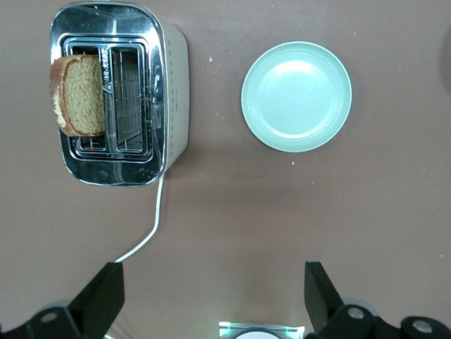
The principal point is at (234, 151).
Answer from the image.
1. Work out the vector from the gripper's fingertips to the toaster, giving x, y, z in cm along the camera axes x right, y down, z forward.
-11.0, -19.2, 23.0
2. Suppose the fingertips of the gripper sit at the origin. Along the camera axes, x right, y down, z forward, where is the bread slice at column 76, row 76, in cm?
-18.7, -15.6, 21.7
